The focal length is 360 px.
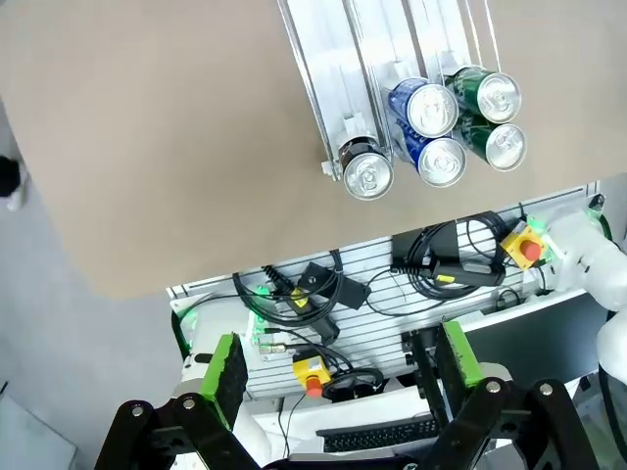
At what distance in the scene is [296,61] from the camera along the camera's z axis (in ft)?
1.353

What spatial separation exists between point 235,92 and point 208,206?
174mm

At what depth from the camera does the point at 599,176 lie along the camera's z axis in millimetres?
481

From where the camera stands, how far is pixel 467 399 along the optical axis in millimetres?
87

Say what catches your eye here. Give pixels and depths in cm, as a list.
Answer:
- rack (338,59): 40.5 cm

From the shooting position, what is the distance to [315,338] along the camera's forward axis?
81.1cm

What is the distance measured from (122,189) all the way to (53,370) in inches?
102.45

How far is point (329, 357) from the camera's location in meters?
0.853

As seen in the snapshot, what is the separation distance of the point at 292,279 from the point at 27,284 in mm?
1975

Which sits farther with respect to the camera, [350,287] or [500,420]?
[350,287]

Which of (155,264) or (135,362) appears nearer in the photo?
(155,264)

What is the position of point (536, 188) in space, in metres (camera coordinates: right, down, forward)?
(0.366, -0.082, 0.497)

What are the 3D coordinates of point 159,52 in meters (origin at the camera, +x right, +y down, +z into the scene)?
(-0.206, -0.250, 0.400)

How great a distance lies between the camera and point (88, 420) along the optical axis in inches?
96.86

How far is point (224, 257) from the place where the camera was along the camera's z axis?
55.9 centimetres

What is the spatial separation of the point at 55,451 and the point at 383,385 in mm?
4095

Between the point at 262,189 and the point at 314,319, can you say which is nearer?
the point at 262,189

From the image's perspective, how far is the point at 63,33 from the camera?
36.8 centimetres
